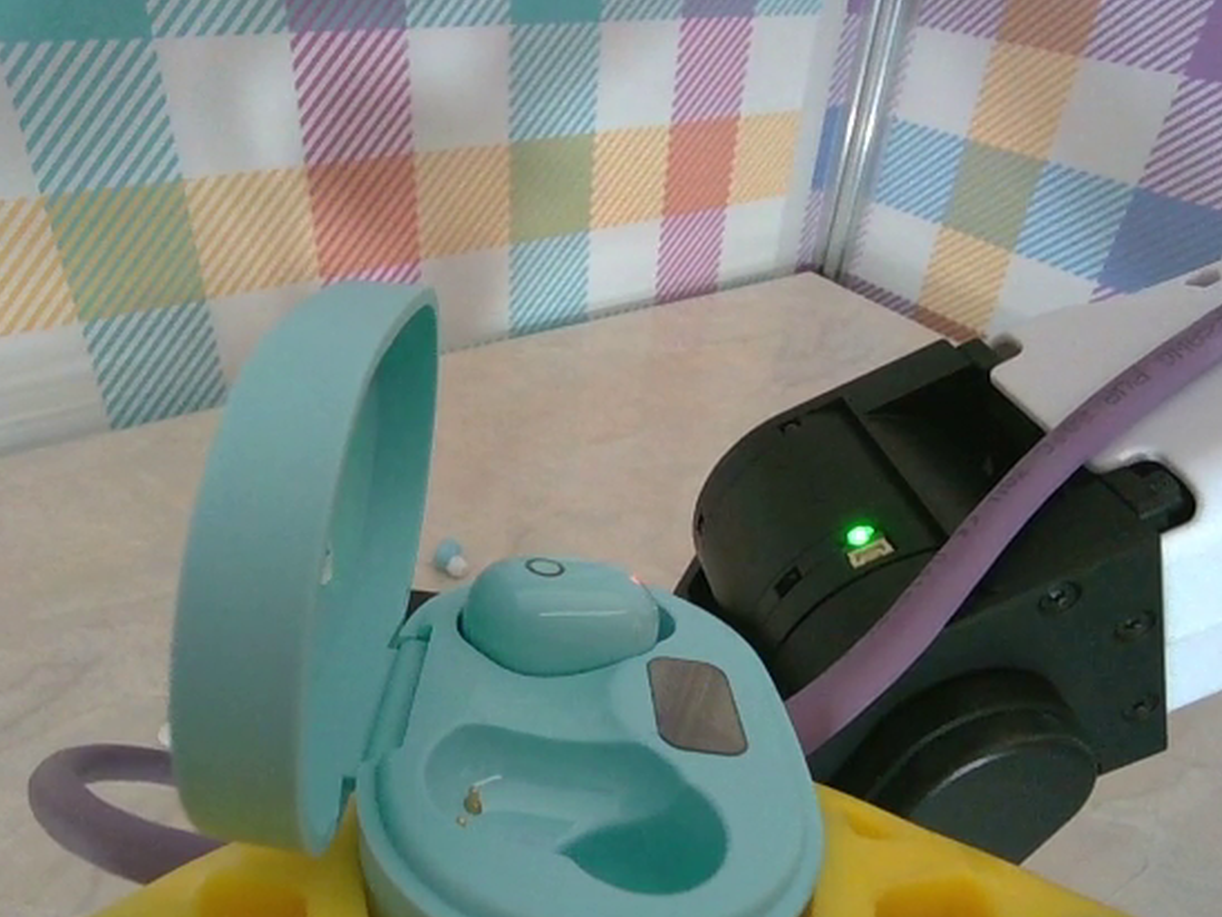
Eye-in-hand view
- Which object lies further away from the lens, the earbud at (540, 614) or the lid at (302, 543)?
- the earbud
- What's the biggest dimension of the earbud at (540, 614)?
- approximately 2.1 cm
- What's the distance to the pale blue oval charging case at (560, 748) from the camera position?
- approximately 7.8 cm
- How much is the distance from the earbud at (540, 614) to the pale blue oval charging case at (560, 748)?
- approximately 1.5 cm
